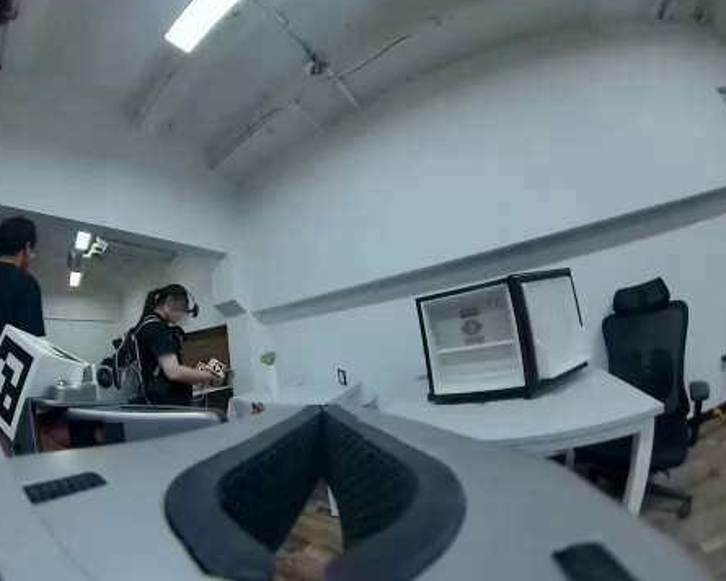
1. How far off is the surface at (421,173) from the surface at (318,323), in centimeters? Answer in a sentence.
From the surface at (318,323) to the surface at (421,173) it is 157.6 centimeters.
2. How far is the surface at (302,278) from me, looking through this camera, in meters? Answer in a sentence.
Measured from the camera, the surface at (302,278) is 2.312 meters away.
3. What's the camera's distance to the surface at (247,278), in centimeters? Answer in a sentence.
Seen from the camera, the surface at (247,278) lies at a depth of 270.0 centimeters.
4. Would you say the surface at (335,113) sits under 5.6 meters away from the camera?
Yes.
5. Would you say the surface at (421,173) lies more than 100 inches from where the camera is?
No.
